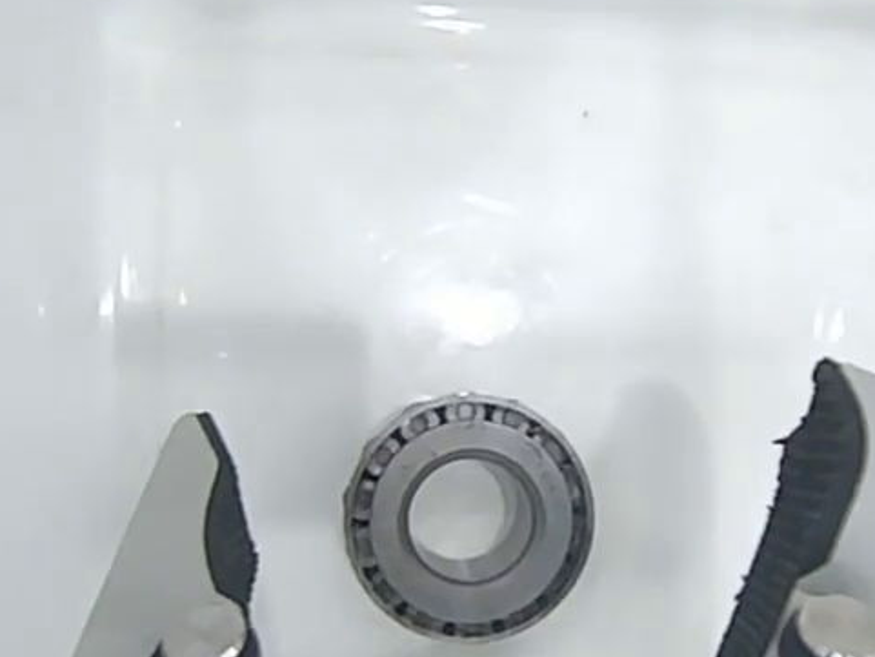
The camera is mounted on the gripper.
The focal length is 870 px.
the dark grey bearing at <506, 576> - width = 3.8 cm
